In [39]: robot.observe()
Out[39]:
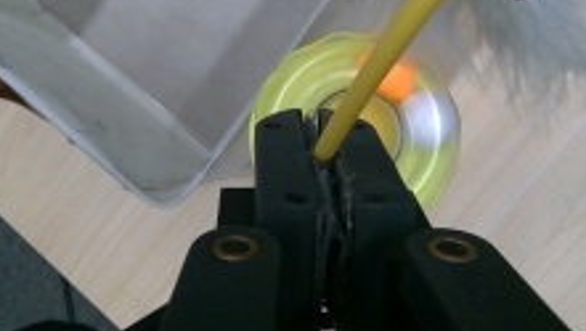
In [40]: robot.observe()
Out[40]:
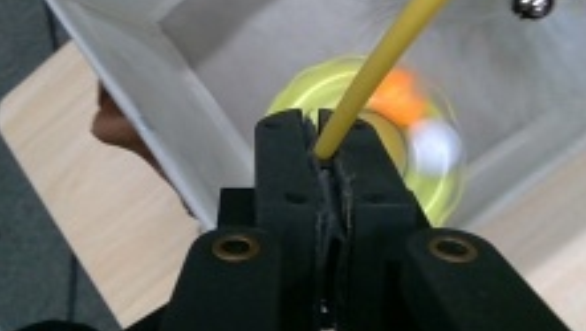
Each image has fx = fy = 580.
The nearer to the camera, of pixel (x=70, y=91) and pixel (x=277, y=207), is pixel (x=277, y=207).
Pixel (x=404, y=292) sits 3.0 inches from the camera.
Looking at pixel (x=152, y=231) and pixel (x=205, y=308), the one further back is pixel (x=152, y=231).
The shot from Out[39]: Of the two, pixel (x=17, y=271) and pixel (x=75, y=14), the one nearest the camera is pixel (x=75, y=14).
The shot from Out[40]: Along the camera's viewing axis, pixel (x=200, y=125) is 16.7 inches out.
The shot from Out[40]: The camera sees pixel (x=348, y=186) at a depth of 3.7 inches.
